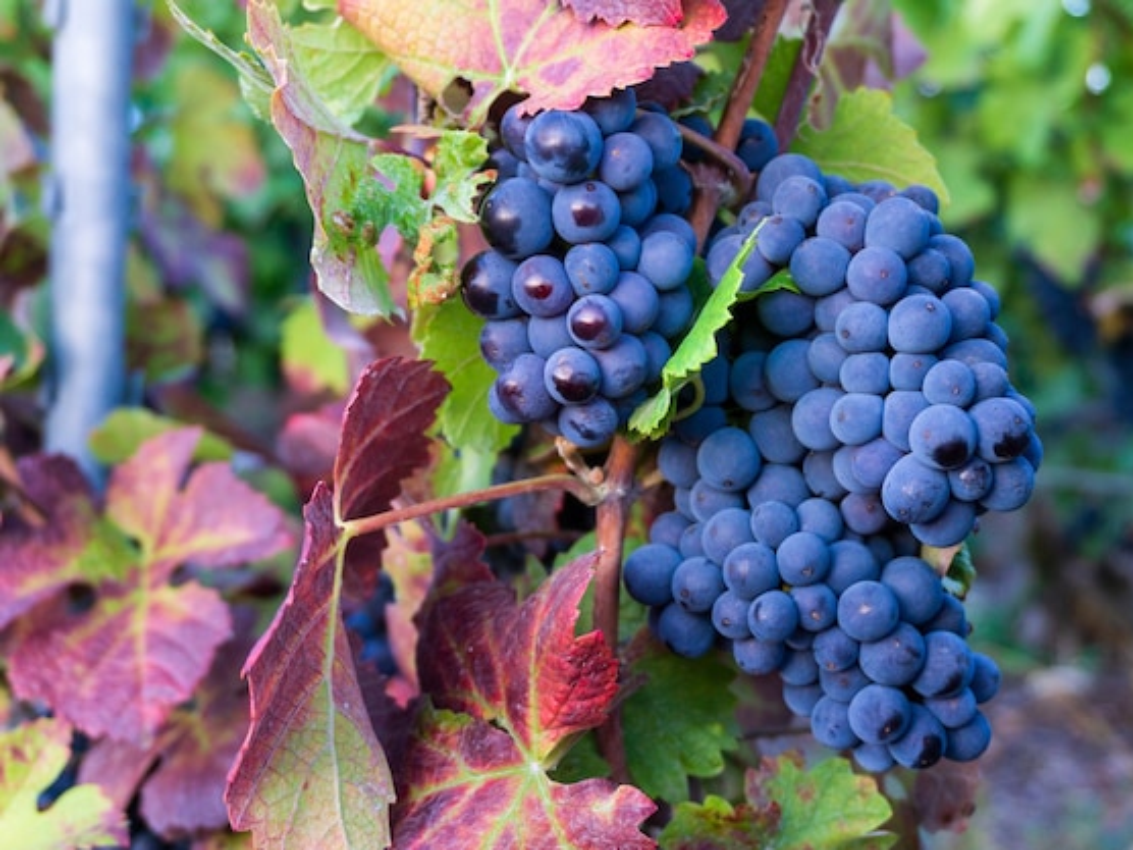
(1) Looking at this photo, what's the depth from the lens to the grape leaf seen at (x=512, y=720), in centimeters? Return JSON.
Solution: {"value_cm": 40.3}
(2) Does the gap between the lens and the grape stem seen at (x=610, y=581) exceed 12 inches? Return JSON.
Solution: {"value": true}
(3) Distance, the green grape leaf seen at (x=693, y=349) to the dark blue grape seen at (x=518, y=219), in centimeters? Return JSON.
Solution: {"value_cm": 4.7}
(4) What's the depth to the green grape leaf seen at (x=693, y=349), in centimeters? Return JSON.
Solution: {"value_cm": 37.1}
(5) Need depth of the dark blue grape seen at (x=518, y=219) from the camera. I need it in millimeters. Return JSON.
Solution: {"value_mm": 383}
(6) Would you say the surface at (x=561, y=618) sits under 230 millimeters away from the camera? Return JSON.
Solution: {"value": false}
